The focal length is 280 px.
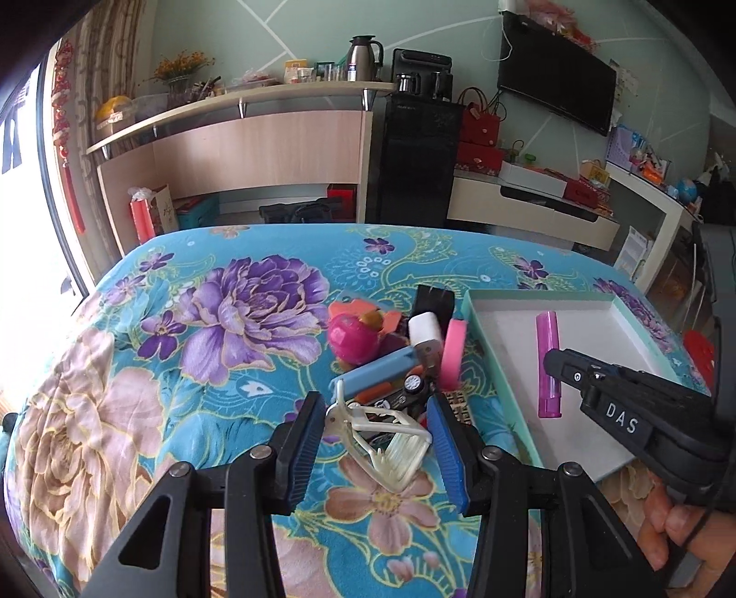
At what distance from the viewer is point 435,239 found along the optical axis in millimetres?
428

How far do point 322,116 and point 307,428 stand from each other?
143.4 centimetres

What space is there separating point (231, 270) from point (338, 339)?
0.243 metres

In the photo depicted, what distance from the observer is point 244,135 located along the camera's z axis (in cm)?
107.2

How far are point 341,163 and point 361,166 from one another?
0.454 meters

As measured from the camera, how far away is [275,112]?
1158 mm

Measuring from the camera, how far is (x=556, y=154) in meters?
1.333

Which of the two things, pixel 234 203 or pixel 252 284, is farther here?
pixel 234 203

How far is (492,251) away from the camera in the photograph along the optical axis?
1.381 ft

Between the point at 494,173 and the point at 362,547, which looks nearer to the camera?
the point at 362,547

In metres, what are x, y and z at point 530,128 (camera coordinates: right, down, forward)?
(0.970, -1.213, 1.232)

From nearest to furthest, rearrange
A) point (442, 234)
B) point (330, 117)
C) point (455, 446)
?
point (455, 446), point (442, 234), point (330, 117)

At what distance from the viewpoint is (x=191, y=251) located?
14.85 inches

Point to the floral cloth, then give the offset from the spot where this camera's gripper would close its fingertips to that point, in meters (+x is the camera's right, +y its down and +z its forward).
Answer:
(138,368), offset (-0.241, 0.010, 0.083)

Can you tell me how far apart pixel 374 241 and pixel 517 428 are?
316 mm

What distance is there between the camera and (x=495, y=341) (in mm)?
282

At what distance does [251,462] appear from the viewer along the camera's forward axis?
6.8cm

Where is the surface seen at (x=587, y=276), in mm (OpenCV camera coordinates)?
(395, -89, 406)
